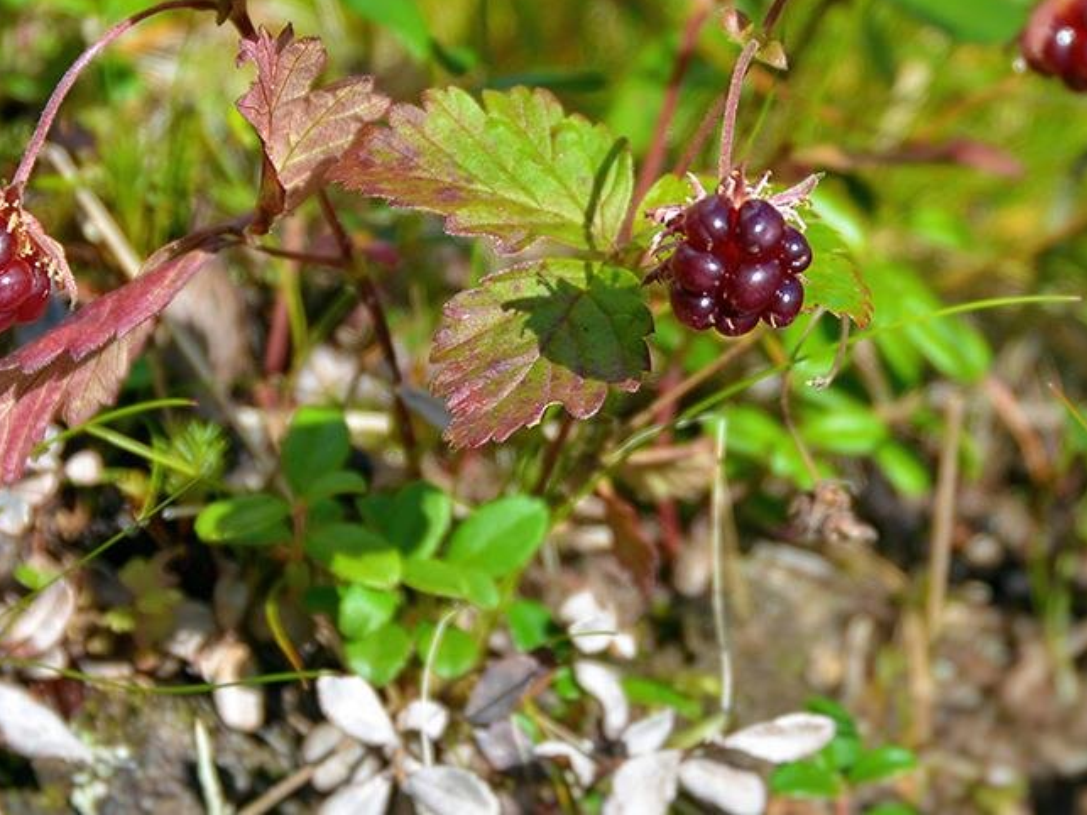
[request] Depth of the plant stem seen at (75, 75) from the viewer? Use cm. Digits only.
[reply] 18.5
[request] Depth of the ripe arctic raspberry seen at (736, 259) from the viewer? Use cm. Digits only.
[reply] 17.8
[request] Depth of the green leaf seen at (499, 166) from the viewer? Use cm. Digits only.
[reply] 19.5
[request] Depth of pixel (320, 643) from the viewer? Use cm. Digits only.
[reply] 21.8
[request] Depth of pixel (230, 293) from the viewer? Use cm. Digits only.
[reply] 24.4
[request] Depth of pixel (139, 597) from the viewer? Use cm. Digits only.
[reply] 21.7
